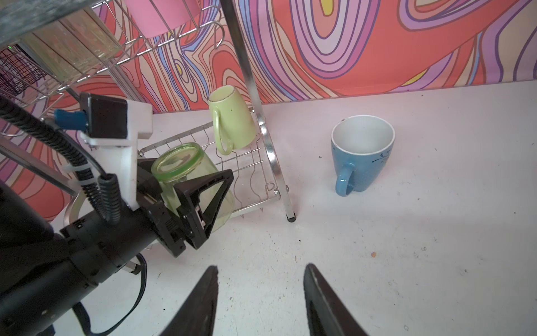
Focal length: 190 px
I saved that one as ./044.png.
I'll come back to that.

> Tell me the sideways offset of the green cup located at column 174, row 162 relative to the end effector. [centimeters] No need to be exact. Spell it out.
left nine centimetres
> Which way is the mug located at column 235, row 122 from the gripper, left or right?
left
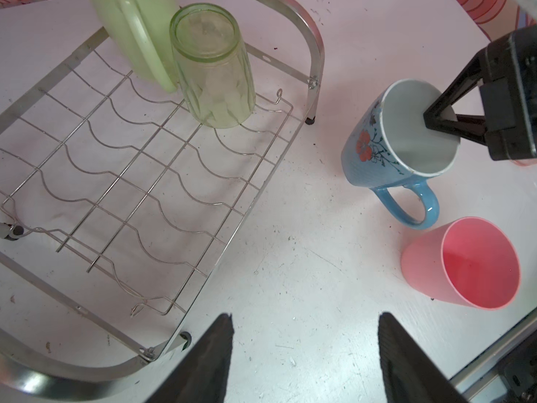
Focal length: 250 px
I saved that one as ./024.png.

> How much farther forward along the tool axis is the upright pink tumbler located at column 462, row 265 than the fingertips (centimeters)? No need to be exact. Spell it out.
sixteen centimetres
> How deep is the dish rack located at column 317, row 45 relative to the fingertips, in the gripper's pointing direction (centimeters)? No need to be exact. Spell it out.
twenty-three centimetres
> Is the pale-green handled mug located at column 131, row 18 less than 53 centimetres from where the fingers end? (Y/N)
Y
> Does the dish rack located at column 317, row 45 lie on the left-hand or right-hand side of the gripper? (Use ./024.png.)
right
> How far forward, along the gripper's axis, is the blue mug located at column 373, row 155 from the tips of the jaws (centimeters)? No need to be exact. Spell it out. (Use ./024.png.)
fourteen centimetres
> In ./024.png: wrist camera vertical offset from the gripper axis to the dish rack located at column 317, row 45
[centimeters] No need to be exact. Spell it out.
up ten centimetres
